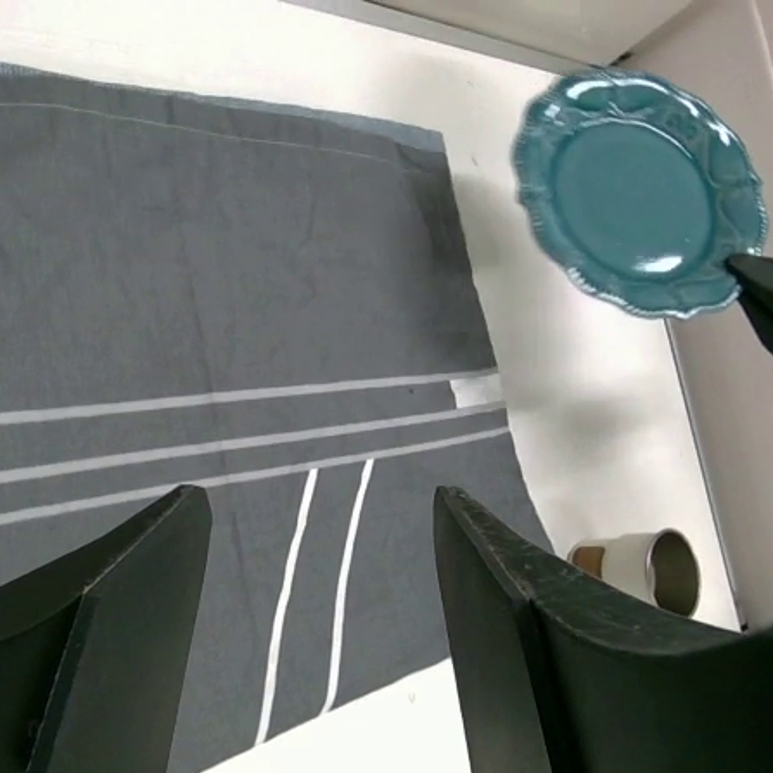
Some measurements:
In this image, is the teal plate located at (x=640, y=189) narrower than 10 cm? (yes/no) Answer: no
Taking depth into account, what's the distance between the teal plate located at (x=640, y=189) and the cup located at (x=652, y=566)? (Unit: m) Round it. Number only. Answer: 0.31
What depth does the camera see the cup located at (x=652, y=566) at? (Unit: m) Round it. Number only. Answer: 0.57
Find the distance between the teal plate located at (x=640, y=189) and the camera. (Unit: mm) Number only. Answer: 506
